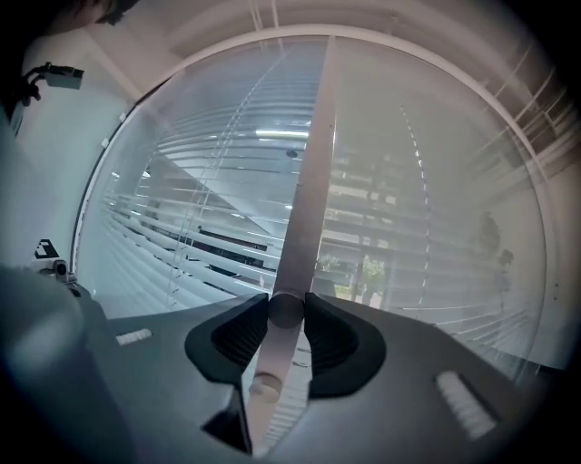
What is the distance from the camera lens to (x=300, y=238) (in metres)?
0.121

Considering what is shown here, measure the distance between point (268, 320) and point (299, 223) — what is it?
8.7 cm

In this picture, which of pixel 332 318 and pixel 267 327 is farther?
pixel 267 327

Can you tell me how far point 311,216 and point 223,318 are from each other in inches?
3.97

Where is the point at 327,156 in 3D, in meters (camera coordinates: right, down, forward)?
(0.040, -0.075, 0.131)

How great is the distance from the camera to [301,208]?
126mm

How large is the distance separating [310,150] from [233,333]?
0.162m

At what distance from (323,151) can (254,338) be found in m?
0.175

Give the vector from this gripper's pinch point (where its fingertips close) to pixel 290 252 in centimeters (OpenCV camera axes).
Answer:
(0.9, -3.2, 1.0)

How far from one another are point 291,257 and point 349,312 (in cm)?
6.2

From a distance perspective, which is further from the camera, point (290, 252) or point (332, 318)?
point (290, 252)

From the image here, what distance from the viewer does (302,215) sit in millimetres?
125

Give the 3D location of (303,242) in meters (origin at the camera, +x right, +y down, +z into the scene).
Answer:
(0.013, 0.013, 0.121)

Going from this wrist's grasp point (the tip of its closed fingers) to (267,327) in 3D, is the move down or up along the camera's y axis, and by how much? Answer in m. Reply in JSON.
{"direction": "down", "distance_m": 0.030}

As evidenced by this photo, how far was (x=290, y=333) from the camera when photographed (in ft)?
0.319

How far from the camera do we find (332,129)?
0.439 feet

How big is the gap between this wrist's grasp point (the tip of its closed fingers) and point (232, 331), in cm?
5.2

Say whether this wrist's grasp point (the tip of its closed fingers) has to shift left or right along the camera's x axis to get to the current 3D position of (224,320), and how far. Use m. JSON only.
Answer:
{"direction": "left", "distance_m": 0.025}

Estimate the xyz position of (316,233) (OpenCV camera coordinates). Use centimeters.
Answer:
(2.4, 0.5, 11.7)

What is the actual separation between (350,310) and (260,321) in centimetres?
6.4

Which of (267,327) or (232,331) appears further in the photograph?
(267,327)

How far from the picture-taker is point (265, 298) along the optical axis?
0.311 feet

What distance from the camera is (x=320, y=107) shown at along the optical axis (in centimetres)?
13.8

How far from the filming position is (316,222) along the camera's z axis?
12.0 centimetres

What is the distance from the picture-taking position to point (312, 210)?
12.4 cm
